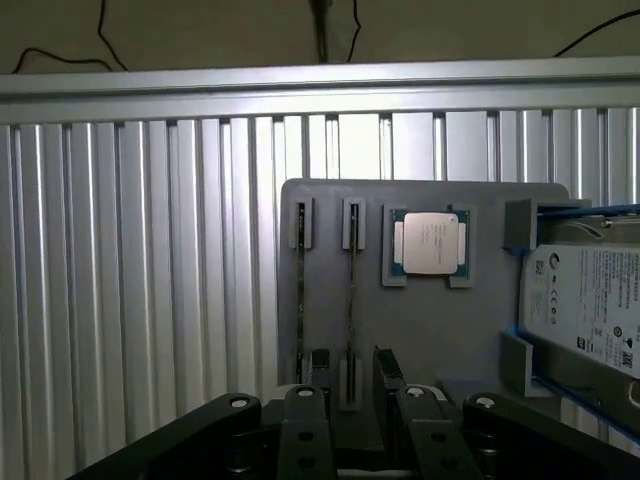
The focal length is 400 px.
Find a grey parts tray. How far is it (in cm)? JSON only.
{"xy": [441, 329], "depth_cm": 28.4}
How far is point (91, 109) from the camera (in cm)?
29.4
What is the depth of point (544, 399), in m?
0.28
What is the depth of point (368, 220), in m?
0.28
